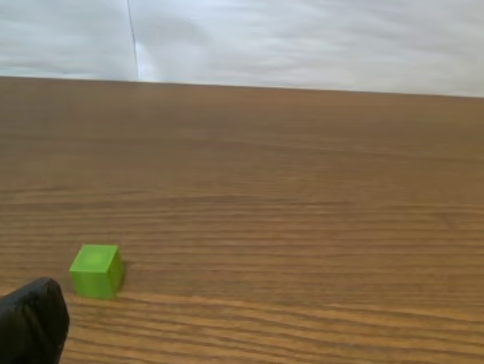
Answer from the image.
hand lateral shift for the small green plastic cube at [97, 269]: left by 125 mm
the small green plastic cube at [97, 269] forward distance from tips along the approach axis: 155 mm
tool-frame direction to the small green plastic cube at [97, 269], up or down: down
